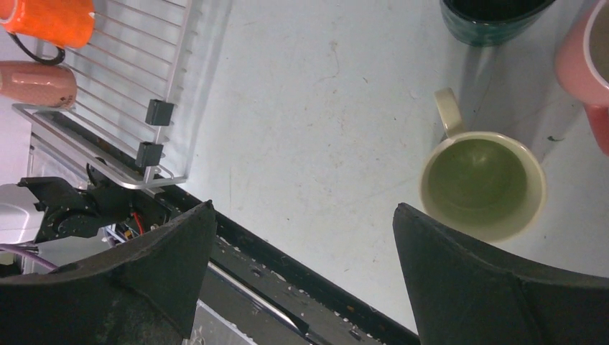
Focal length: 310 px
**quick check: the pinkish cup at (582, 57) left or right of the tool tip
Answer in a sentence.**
To center on the pinkish cup at (582, 57), the arm must translate right.

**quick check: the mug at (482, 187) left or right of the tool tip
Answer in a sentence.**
To center on the mug at (482, 187), the arm must translate right.

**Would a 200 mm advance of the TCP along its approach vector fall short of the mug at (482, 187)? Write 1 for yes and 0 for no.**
0

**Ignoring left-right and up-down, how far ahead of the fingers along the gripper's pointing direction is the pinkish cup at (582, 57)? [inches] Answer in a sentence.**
Looking down the gripper's axis, the fingertips are behind the pinkish cup at (582, 57) by 3.7 in.

